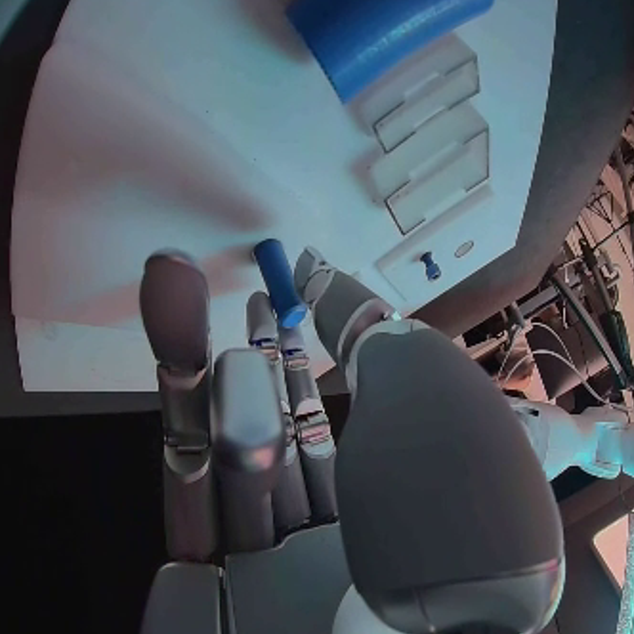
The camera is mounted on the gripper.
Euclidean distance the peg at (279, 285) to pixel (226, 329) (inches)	4.1
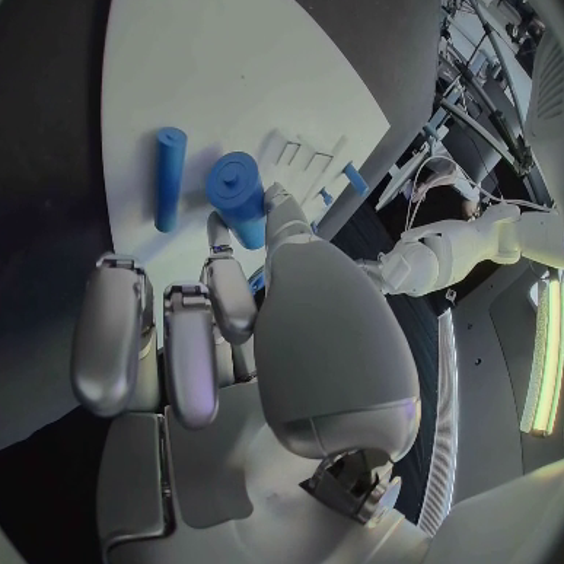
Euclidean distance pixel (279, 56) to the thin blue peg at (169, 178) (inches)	3.1
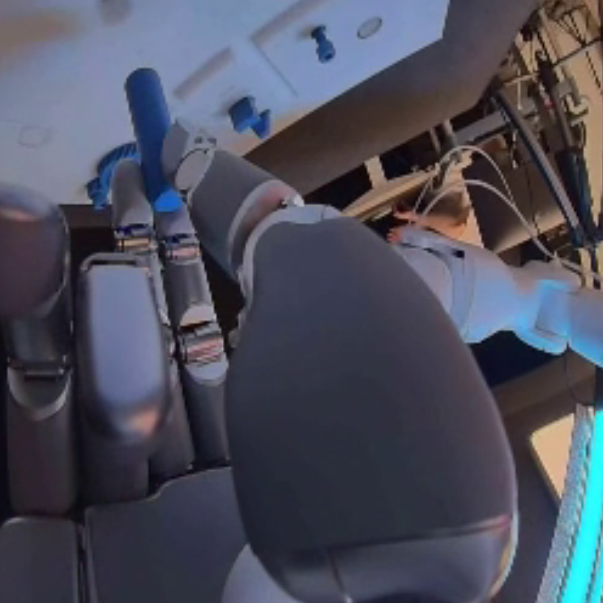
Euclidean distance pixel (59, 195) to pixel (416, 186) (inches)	62.0
